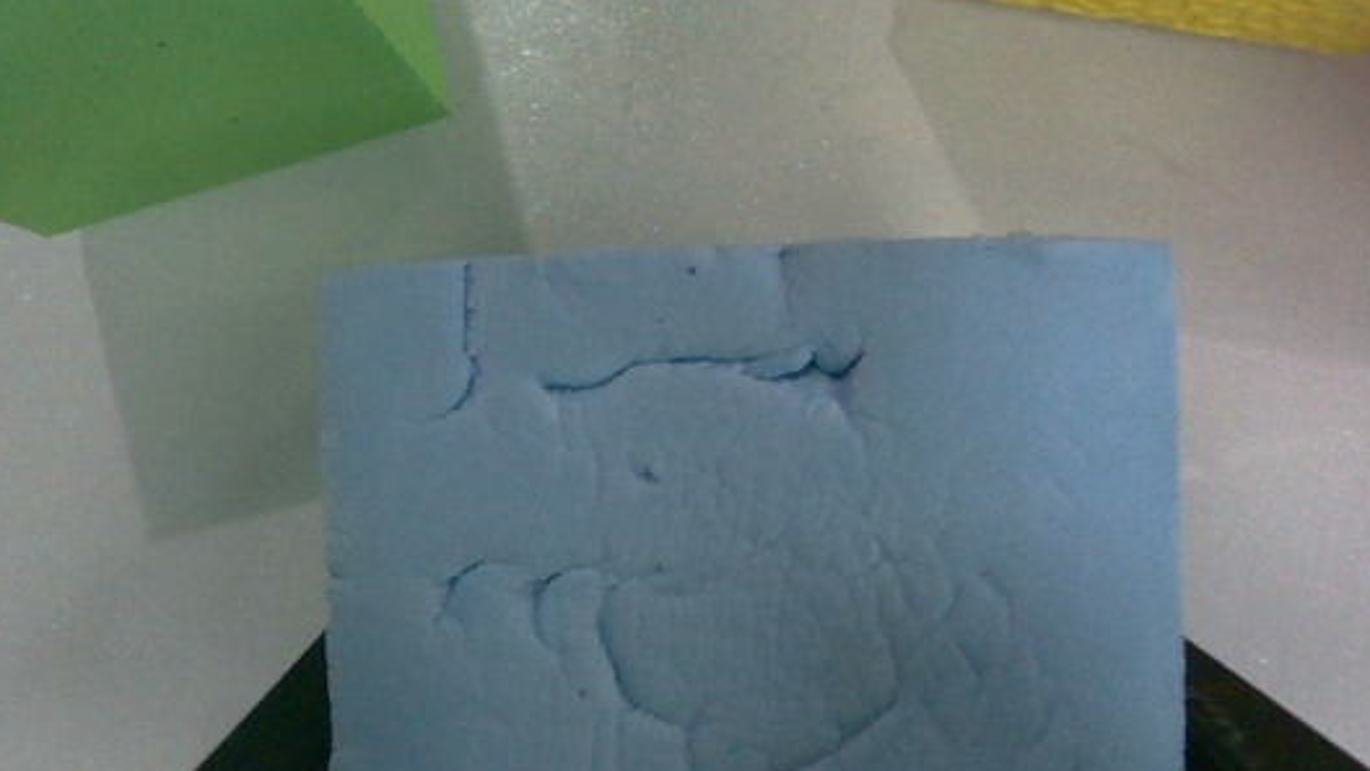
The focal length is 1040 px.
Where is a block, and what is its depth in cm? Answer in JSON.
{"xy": [756, 567], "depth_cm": 6.9}
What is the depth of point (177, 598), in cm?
15.1
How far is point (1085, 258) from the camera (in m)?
0.069
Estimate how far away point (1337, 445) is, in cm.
13.6
